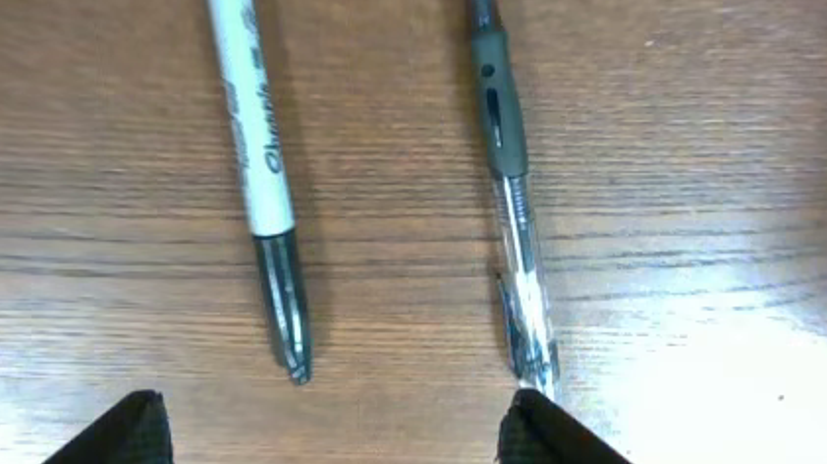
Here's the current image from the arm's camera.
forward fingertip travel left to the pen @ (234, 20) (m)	0.10
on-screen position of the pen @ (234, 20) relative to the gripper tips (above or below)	above
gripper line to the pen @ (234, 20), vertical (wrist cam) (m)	up: 0.04
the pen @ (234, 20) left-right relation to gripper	left
